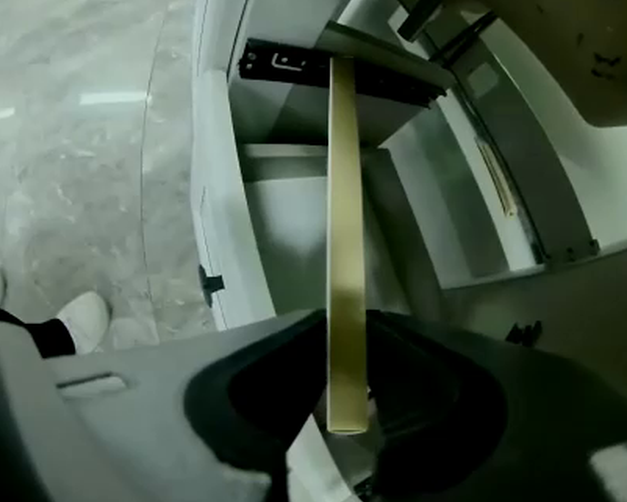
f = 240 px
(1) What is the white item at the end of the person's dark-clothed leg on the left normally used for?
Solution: It is a shoe, which is worn to protect the foot when walking.
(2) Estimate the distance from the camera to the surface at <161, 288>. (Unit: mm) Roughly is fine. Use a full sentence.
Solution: The distance from the camera to the surface at <161, 288> is 533 mm.
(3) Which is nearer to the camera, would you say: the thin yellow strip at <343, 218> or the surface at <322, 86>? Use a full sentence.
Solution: Weighing the thin yellow strip at <343, 218> against the surface at <322, 86> for camera distance, the nearer is the thin yellow strip at <343, 218>.
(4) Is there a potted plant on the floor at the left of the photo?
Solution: No, there isn't.
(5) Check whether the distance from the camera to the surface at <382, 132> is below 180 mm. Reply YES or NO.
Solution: NO
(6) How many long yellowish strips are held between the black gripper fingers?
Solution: One long yellowish strip is held between the fingers.
